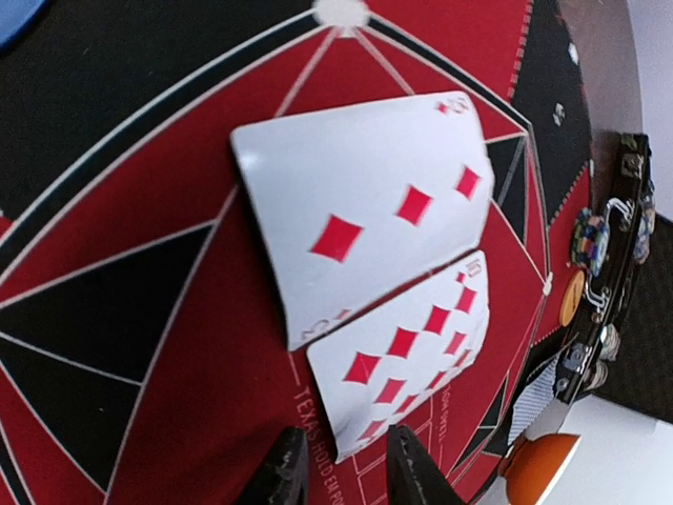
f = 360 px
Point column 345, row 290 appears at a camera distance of 9.2 cm.
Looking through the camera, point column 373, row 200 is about 8.7 cm away.
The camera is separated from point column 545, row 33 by 14.5 cm.
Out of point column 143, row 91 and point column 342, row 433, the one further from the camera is point column 342, row 433.
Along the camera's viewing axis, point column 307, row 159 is 7.7 cm out.
